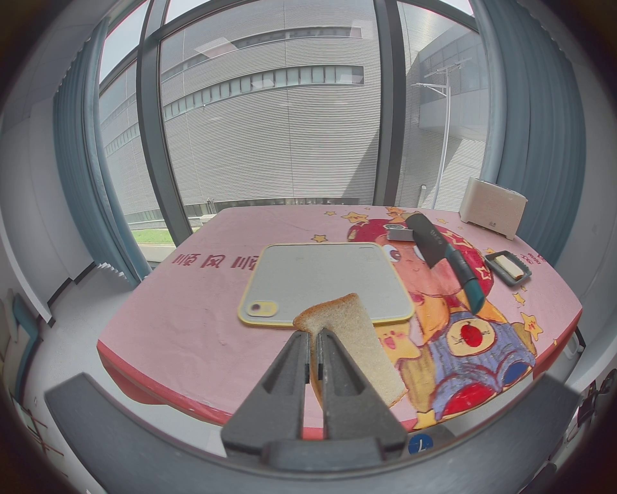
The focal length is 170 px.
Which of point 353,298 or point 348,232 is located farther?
point 348,232

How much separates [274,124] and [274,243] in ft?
2.52

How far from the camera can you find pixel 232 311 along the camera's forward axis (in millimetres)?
230

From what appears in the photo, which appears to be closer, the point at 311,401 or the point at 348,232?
the point at 311,401

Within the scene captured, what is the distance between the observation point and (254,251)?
36.3 cm

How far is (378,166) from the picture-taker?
0.85 meters

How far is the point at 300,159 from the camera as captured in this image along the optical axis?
86.9 cm

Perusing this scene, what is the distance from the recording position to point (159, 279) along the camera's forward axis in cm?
28.4

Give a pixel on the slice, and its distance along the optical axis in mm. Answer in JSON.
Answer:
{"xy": [353, 340], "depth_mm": 82}

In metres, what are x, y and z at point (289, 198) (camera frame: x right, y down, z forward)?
(-0.112, -0.298, 1.009)

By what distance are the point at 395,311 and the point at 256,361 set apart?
0.19 m

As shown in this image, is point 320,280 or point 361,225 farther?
point 361,225

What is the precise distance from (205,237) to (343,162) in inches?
30.70

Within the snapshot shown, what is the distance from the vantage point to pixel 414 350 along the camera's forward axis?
6.50 inches

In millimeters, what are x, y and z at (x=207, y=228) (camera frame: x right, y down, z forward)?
(-314, -58, 474)

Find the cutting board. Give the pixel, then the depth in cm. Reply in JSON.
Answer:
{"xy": [328, 277], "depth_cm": 28.3}

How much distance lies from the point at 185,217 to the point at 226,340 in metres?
1.36

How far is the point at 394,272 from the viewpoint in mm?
282

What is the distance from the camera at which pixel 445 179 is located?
781mm
